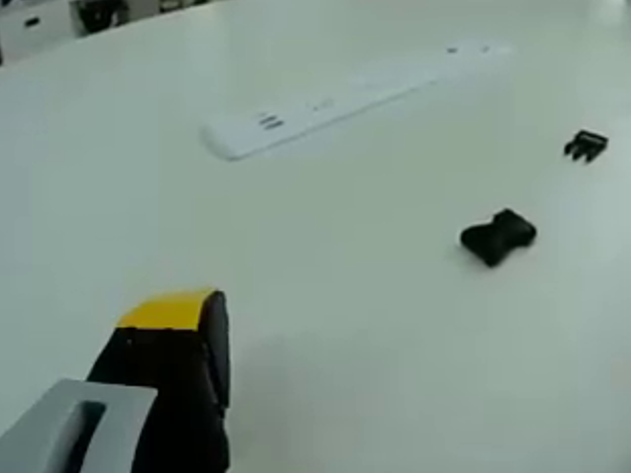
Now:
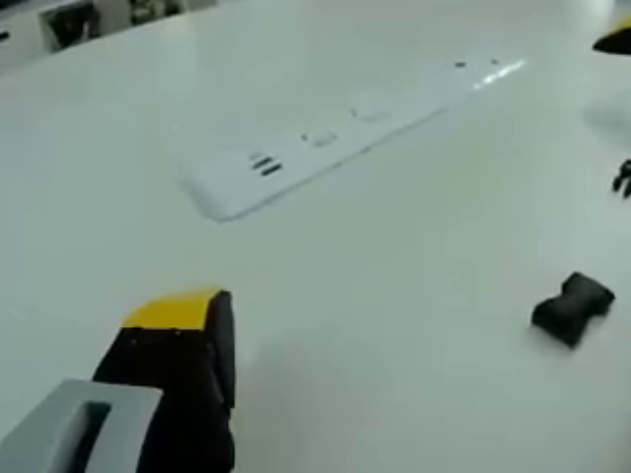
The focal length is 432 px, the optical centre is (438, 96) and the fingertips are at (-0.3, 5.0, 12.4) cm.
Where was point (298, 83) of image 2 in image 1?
[310, 59]
